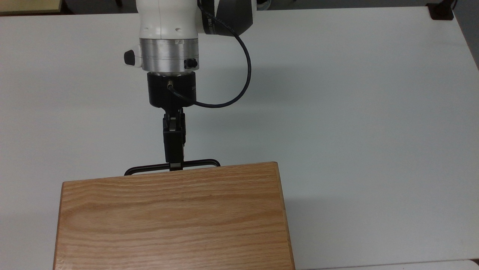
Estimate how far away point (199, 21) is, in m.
0.548
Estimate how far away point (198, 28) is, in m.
0.564
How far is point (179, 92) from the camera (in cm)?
50.4
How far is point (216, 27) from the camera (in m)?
0.557
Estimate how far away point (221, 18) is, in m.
0.539
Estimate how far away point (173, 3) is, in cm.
45.8
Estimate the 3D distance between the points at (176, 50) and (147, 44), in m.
0.042
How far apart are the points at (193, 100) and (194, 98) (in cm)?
0.3
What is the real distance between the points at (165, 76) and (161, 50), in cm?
7.0
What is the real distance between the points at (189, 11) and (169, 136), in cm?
18.1
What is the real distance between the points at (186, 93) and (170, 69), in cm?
4.5
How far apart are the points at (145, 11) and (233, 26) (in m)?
0.147
